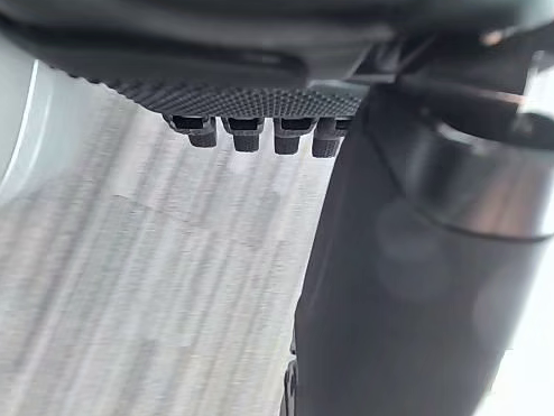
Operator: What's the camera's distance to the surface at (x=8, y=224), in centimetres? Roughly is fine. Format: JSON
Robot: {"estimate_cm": 48}
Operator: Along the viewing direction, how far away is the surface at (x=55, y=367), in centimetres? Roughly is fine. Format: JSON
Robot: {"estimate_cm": 52}
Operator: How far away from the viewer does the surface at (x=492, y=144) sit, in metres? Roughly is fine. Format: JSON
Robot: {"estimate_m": 0.04}
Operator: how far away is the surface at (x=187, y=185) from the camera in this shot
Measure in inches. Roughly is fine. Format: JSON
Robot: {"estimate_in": 24}
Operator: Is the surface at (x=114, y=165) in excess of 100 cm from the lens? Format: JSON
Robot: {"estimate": false}
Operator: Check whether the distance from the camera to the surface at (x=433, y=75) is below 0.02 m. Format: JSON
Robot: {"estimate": false}
